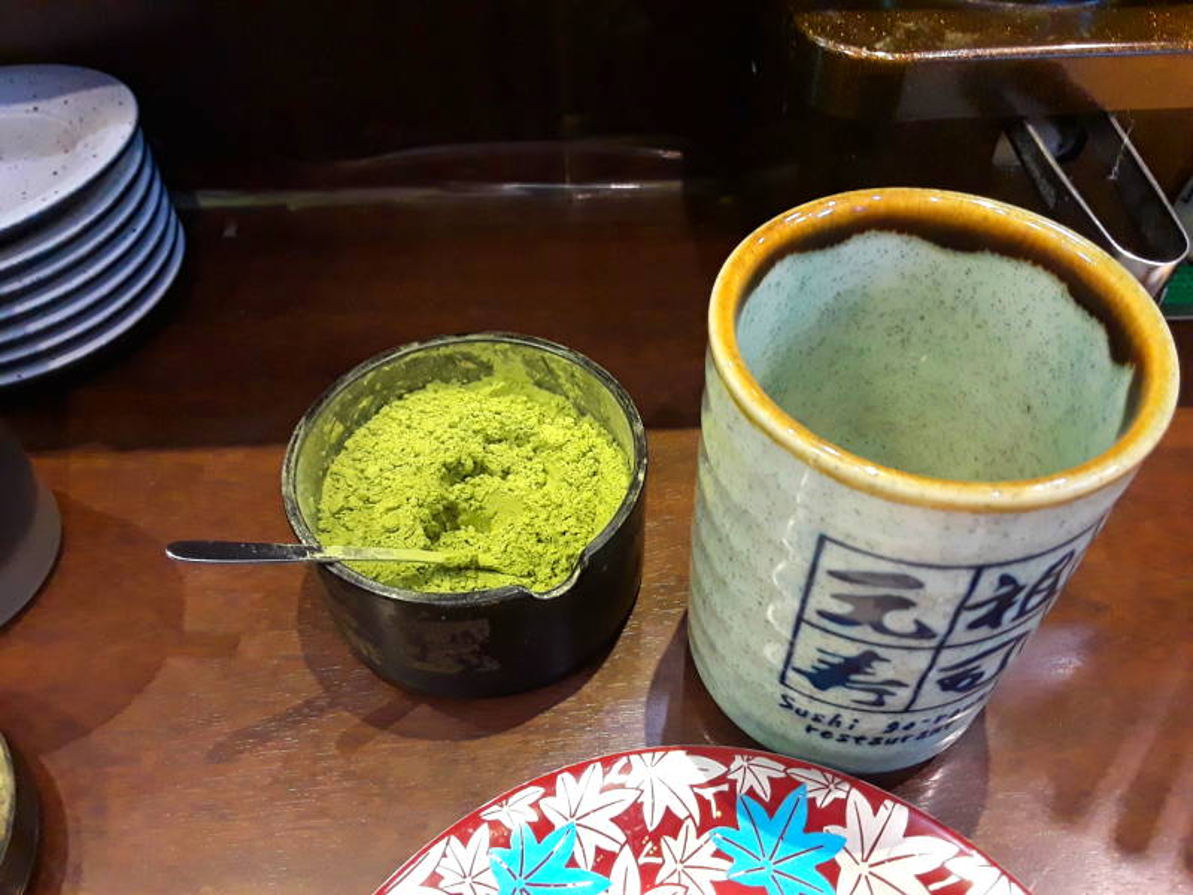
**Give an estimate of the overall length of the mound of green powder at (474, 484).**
6.3 centimetres

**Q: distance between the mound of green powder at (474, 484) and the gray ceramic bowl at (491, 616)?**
4.1 centimetres

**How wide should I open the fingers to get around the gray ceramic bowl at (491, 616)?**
7.1 centimetres

